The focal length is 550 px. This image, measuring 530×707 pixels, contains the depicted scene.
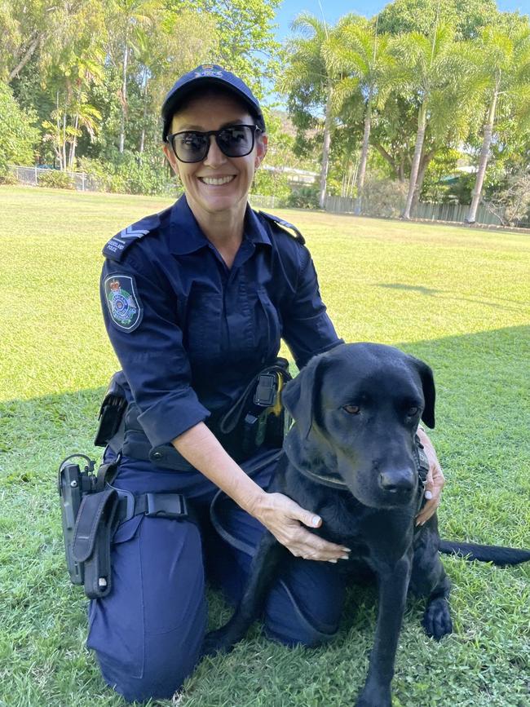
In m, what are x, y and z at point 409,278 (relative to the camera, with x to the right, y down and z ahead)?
(2.55, -1.32, 9.60)

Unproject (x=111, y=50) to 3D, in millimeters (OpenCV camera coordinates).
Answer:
(-9204, -18164, 32688)

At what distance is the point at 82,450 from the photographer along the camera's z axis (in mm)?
3227

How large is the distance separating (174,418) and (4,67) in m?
34.0

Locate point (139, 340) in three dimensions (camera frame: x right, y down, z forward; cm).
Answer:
(-41, -4, 181)

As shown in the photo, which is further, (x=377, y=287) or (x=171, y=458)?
(x=377, y=287)

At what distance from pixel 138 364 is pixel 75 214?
527 inches

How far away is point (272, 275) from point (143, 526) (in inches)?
40.9

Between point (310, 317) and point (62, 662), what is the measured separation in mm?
1505

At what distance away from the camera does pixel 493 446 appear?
3.42 meters

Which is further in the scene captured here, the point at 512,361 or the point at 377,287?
the point at 377,287

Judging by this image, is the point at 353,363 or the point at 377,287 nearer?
the point at 353,363

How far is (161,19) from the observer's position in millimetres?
31844

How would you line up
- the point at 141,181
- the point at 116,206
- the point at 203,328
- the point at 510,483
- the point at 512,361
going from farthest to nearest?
the point at 141,181, the point at 116,206, the point at 512,361, the point at 510,483, the point at 203,328

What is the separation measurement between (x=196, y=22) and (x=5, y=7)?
10401 mm

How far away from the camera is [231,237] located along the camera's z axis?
207 centimetres

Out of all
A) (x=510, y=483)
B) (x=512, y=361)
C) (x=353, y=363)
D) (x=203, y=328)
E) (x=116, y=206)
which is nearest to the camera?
(x=353, y=363)

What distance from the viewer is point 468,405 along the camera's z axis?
4.11 meters

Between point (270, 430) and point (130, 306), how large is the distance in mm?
825

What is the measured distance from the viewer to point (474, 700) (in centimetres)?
166

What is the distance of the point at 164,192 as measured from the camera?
31969mm

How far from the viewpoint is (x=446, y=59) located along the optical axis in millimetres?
24391

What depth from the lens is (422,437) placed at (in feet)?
6.86
